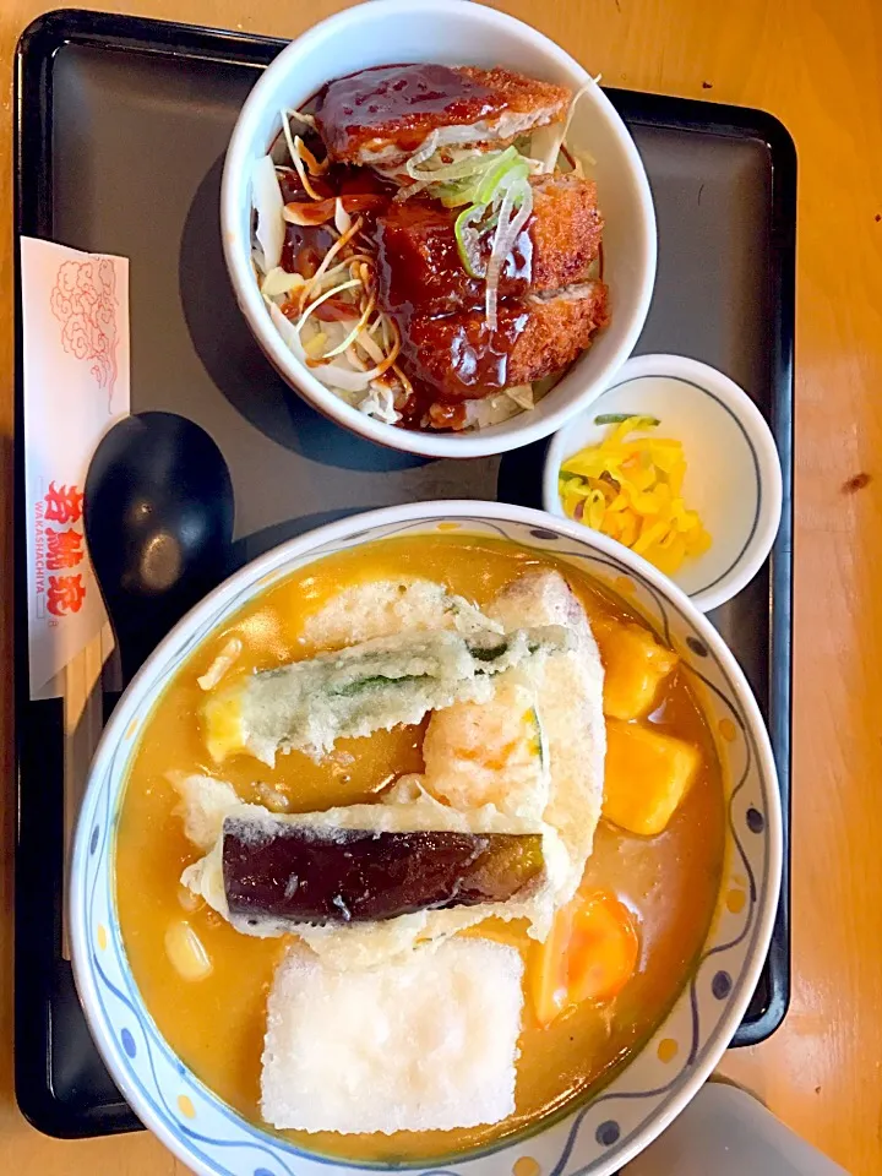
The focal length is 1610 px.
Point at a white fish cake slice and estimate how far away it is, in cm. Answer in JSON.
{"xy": [565, 711], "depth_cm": 51.0}
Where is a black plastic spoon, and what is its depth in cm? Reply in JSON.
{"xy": [156, 526], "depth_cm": 50.6}
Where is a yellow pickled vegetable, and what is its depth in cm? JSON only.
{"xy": [635, 494], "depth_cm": 53.7}
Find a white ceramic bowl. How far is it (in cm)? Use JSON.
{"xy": [709, 458], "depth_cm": 55.4}
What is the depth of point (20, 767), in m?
0.515
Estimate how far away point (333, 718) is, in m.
0.494
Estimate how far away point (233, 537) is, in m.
0.528
